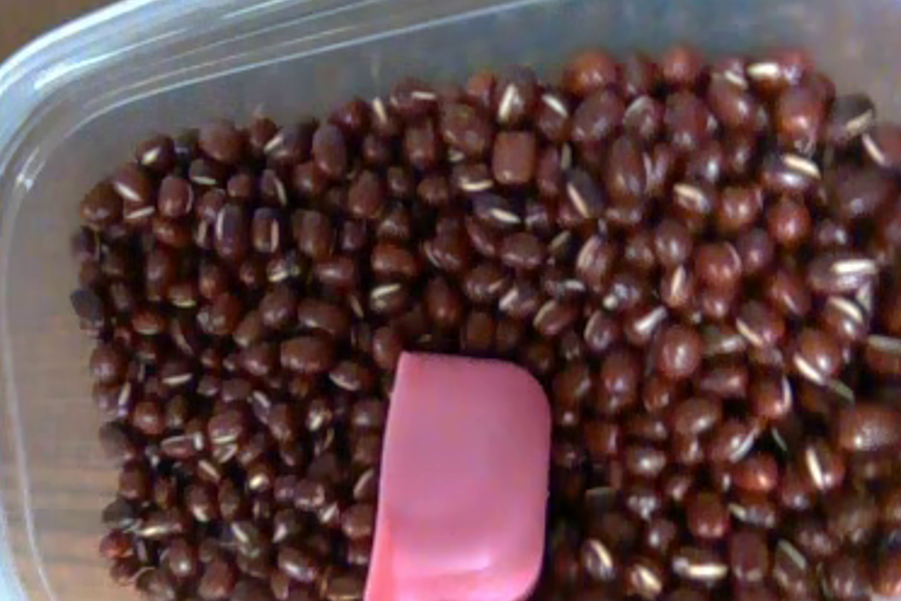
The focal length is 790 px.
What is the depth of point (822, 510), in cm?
11.0
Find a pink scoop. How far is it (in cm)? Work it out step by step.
Position in the image: (468, 430)
Opposite edges: (378, 501), (543, 524)
Apparent size = √((543 - 378)² + (524 - 501)²) = 167 px
True size ≈ 2.4 cm
Distance = focal length × true size / apparent size = 790 × 2.4 / 167 = 11.4 cm
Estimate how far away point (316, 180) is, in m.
0.128
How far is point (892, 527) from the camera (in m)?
0.108
